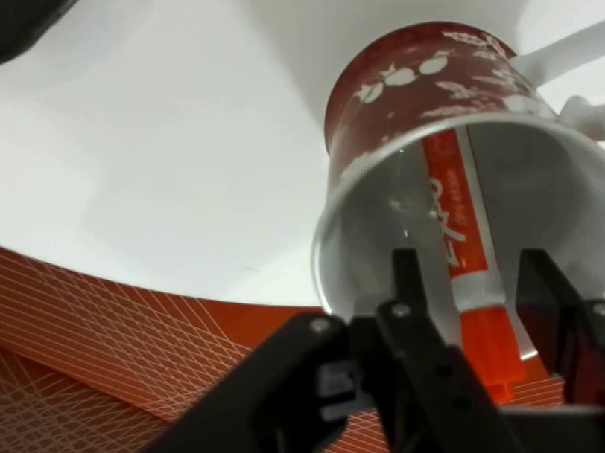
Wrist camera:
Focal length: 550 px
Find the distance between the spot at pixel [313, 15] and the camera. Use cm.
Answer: 20.8
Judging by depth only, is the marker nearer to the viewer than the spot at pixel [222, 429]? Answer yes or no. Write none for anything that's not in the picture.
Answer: No.
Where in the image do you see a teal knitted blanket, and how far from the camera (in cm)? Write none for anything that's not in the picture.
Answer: none
